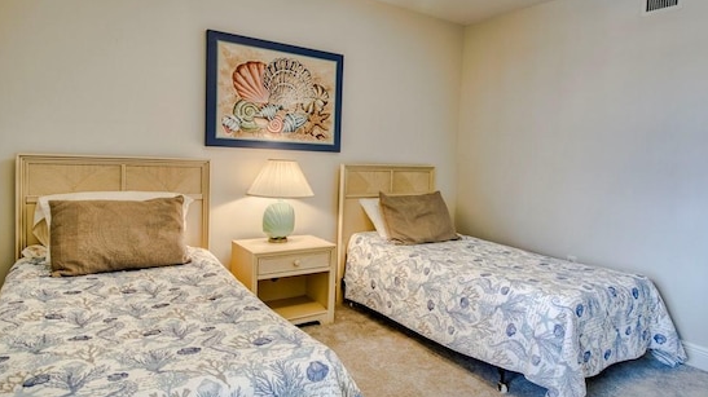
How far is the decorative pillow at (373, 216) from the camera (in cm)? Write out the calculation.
Endpoints: (371, 197), (381, 237)
Physical span ~ 32.9 cm
Span in the image = sqrt((381 - 371)**2 + (237 - 197)**2) = 41 px
Focal length ~ 450 px
Distance = focal length * physical span / span in the image = 450 * 32.9 / 41 = 361.1 cm
